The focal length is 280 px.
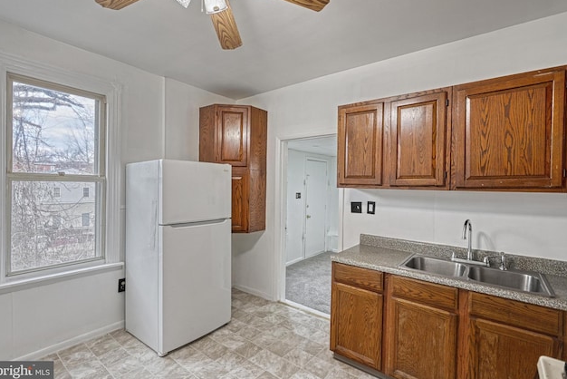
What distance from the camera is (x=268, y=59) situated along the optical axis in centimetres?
255

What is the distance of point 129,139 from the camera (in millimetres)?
2754

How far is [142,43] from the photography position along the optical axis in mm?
2282

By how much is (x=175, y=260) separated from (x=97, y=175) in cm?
111

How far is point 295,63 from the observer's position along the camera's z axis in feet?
8.64

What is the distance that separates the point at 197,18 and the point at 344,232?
2.18m

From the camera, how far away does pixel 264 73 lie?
9.51ft

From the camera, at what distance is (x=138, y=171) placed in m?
2.50

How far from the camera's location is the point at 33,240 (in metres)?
2.23

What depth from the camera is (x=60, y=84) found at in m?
2.33

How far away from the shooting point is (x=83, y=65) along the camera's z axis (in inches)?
95.6

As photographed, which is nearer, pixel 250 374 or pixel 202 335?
pixel 250 374

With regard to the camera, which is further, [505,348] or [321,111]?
[321,111]

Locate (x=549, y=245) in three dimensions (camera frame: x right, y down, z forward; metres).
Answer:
(1.76, 0.37, 1.90)

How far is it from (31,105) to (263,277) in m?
2.79

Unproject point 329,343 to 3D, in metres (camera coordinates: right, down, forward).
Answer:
(0.40, 1.36, 2.51)

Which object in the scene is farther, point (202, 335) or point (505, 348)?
point (202, 335)

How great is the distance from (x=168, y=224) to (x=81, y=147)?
1100 mm

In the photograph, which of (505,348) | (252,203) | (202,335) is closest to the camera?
(505,348)

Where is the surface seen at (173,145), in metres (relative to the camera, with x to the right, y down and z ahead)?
(-1.22, -0.49, 3.13)

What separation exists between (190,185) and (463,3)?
2308mm

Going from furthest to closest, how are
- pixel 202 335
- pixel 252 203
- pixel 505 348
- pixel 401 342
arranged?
1. pixel 252 203
2. pixel 202 335
3. pixel 401 342
4. pixel 505 348

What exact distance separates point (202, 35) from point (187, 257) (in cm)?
178
